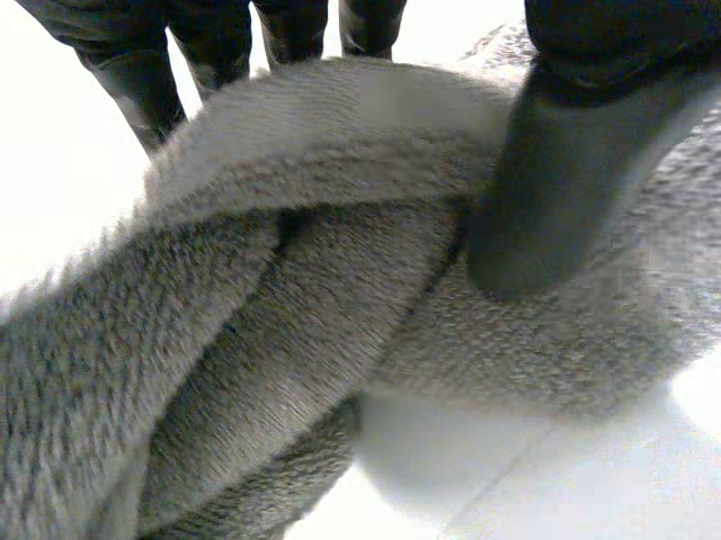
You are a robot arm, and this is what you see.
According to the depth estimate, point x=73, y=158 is 49.7 cm from the camera.
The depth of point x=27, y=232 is 50.8 cm.
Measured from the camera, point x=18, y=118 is 46.4 cm away.
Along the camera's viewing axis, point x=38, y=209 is 50.4 cm out.
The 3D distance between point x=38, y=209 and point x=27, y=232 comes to 3.1 cm.
